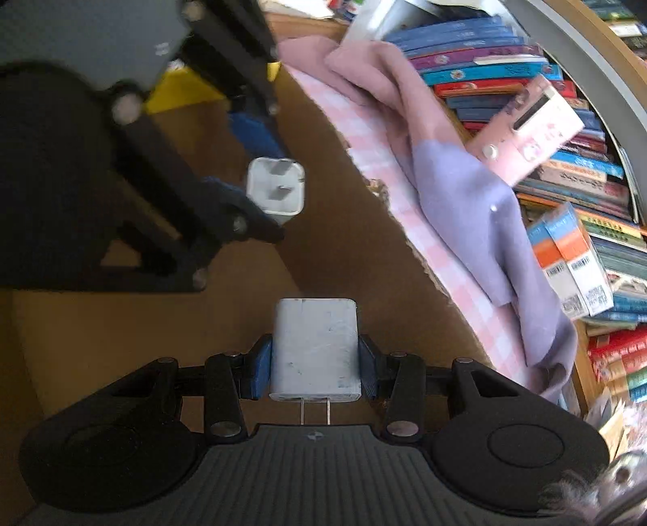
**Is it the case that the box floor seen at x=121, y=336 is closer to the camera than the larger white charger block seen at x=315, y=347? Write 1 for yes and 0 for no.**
0

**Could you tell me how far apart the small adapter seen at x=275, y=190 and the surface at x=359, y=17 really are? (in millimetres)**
About 458 millimetres

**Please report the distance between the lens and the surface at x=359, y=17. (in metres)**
About 0.368 metres

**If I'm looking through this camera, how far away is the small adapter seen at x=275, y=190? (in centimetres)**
About 13.4 centimetres

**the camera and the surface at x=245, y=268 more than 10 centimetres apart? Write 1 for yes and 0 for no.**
1

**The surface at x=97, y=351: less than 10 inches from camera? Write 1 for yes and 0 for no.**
1

